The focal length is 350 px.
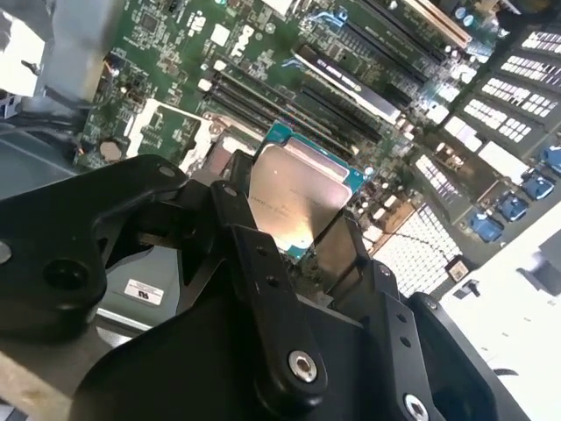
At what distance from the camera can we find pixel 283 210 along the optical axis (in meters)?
0.147

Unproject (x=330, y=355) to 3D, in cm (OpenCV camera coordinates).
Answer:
(1.1, 3.2, 7.5)

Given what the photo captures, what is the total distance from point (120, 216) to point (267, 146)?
0.064 meters

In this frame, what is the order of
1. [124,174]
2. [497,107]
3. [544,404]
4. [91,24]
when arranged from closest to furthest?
[124,174] → [497,107] → [91,24] → [544,404]

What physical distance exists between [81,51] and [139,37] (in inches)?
2.50

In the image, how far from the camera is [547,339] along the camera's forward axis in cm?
53.2

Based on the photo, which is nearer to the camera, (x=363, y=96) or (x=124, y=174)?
(x=124, y=174)

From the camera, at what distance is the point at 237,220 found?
98 millimetres

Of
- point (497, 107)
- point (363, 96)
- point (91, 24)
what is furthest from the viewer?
point (91, 24)

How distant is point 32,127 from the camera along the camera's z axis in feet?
1.127

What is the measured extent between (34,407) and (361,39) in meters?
0.309

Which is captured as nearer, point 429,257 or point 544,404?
point 429,257

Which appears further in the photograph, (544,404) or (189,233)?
(544,404)

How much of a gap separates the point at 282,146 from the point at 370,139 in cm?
21.8

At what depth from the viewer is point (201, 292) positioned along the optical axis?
0.093m

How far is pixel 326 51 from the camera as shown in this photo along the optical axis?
0.962ft

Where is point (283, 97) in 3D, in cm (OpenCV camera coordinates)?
(0.3, -10.1, 31.3)

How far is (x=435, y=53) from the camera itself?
28.5cm

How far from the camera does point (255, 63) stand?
29.9cm

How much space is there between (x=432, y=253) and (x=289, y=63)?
20.0 cm

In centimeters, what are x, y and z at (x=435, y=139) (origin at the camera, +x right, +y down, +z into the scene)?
(14.4, -6.6, 31.9)

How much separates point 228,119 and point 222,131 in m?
0.012

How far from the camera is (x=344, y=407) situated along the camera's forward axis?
65 mm
